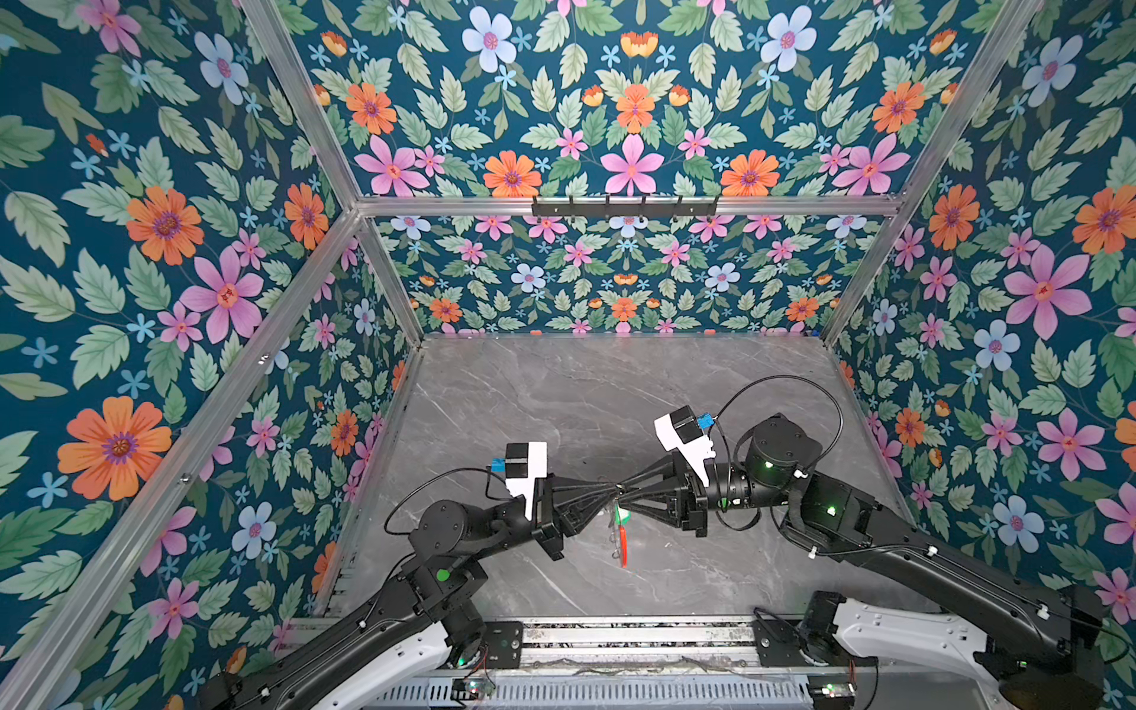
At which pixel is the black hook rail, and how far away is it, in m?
(680, 210), 0.932 m
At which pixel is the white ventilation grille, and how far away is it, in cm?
(729, 692), 71.6 cm
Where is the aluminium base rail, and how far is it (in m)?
(585, 646), 0.769 m
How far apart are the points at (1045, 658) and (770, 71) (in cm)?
88.8
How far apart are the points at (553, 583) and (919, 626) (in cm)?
57.2
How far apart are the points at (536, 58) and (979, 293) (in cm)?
88.7
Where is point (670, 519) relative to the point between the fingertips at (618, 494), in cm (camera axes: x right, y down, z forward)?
6.1, 2.5, -1.9
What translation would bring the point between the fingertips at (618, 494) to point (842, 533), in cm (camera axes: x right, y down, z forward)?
23.6, 2.0, -7.9
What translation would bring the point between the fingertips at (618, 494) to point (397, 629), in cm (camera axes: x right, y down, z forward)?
-25.1, 13.7, -5.5
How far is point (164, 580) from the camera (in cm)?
56.5
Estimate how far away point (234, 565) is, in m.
0.68
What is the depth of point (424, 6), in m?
0.69
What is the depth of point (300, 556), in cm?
81.7
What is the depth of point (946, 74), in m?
0.78
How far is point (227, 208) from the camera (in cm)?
65.7
